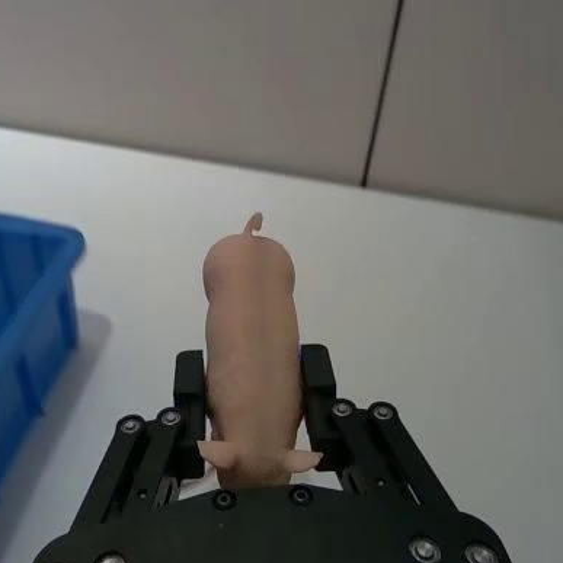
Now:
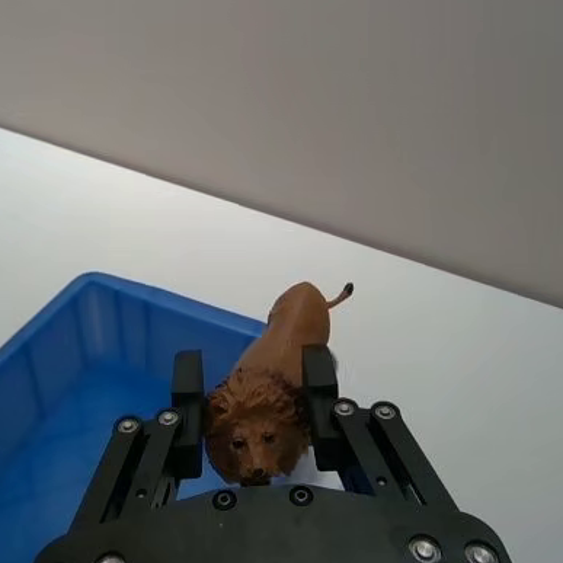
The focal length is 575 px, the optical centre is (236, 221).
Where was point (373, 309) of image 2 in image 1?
[160, 208]
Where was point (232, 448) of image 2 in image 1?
moved
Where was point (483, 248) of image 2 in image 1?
[267, 136]
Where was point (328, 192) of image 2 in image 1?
[110, 103]
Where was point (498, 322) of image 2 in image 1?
[284, 203]
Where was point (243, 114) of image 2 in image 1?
[6, 27]
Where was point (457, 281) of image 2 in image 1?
[247, 174]
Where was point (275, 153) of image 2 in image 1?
[48, 67]
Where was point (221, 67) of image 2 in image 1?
out of view
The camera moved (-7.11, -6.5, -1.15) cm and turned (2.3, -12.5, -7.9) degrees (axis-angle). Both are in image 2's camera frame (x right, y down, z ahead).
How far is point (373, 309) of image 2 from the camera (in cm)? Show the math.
Same point in image 1: (160, 208)
Lens distortion: small
With the camera's turn undone = (160, 208) rotated by (-2.3, 12.5, 7.9) degrees = (287, 229)
Disparity in x = 287 - 373 = -86 px
Pixels from centre = 287 - 236 = 51 px
Depth = (focal length * move right - pixels from centre * move ahead) / disparity = (575 * (-7.11) - 51 * (-1.15)) / (-86) = (-4088.25 - (-58.65)) / (-86) = -4029.6 / (-86) = 46.9 cm
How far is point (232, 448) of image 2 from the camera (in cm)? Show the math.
Same point in image 1: it moved, so can't triangulate
Estimated depth ≈ 15.6 cm
